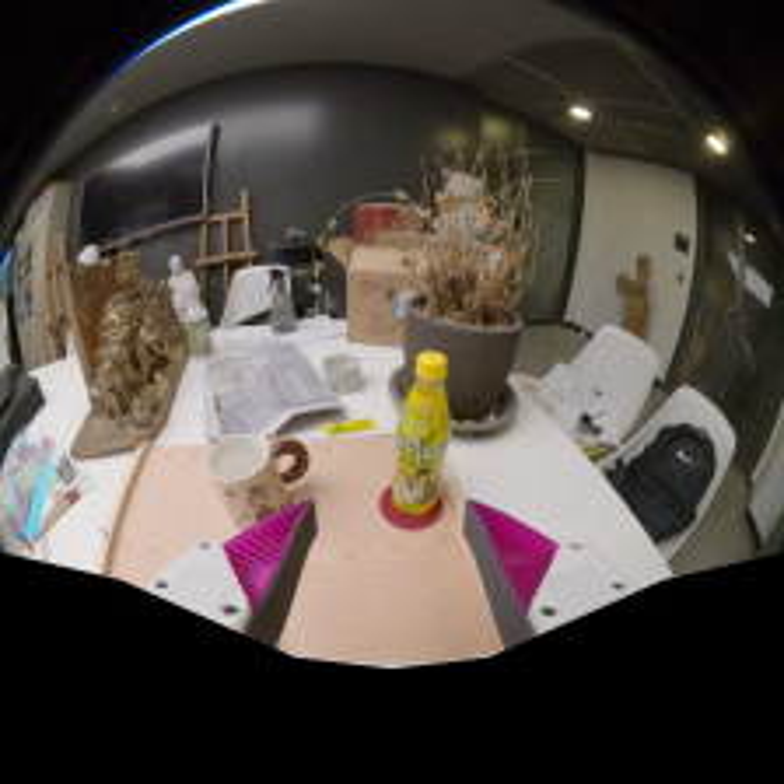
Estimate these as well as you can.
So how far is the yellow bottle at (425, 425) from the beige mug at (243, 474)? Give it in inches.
approx 10.1 inches
